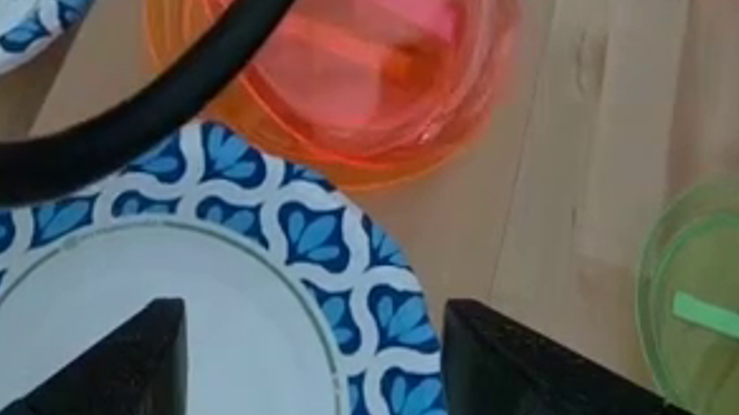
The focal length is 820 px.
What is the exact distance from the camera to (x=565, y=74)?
0.452 m

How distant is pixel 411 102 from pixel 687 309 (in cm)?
18.0

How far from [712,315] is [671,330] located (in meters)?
0.025

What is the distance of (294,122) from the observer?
1.111 feet

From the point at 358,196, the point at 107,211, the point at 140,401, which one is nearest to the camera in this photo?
the point at 140,401

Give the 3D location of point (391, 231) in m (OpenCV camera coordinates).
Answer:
(0.007, 0.010, 0.338)

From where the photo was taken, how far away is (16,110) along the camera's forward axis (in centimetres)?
34.9

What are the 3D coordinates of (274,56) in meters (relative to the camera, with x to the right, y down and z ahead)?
(-0.041, -0.064, 0.348)

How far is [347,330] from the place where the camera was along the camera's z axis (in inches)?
11.20

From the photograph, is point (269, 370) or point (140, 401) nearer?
point (140, 401)

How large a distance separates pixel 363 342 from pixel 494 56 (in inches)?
5.98

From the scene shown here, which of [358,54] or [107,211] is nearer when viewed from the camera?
[107,211]

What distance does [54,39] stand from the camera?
360 millimetres

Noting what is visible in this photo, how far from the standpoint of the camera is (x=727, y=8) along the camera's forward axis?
19.80 inches

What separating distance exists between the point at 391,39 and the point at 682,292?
195 millimetres

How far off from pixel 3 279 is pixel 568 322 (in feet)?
0.855

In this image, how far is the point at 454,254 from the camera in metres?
0.345

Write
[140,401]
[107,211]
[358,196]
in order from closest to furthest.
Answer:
[140,401] → [107,211] → [358,196]

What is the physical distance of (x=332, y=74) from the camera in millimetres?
354

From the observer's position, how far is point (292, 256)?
28.3cm

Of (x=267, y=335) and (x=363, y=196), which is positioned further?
(x=363, y=196)

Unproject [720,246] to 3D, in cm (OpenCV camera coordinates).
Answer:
(17.5, 2.0, 44.4)
